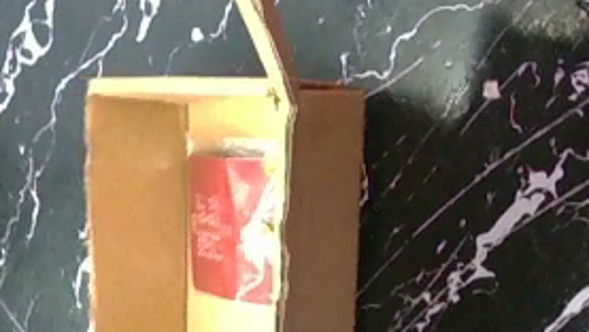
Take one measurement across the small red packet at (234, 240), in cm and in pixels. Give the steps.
Physical size ≈ 5.8 cm
Edge pixels: (234, 152), (234, 299)
Size in the image = 299 − 152 = 147 px
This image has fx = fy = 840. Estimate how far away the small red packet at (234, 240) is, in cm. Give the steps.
Distance from the camera = focal length × physical size ÷ size in the image = 840 × 5.8 ÷ 147 = 33.1 cm
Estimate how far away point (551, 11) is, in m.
0.27
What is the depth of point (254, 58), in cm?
33.7
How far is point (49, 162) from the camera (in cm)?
42.3
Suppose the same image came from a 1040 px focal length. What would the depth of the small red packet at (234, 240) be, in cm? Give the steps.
Distance from the camera = focal length × physical size ÷ size in the image = 1040 × 5.8 ÷ 147 = 41.0 cm
